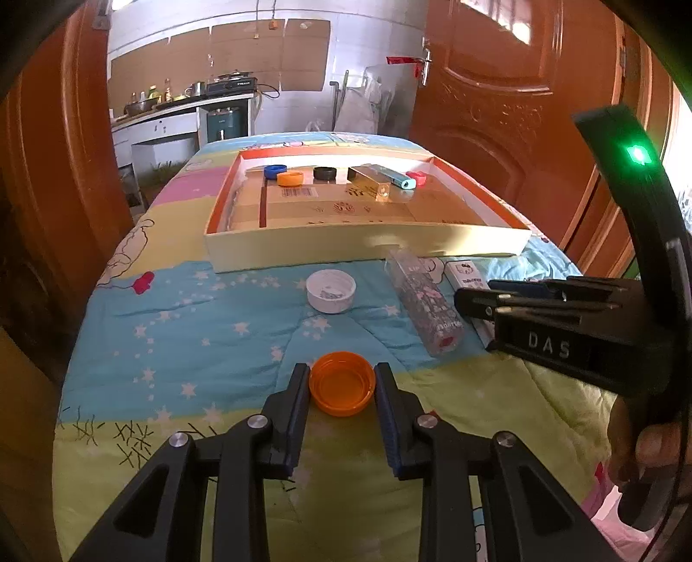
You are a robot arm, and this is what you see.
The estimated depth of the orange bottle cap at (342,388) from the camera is 117 millimeters.
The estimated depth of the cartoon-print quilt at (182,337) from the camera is 137 millimeters.
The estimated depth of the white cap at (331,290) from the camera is 164 millimeters.
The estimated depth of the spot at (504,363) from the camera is 147 millimeters.
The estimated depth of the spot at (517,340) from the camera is 91 millimeters.
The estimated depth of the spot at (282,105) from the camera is 1558 millimeters.
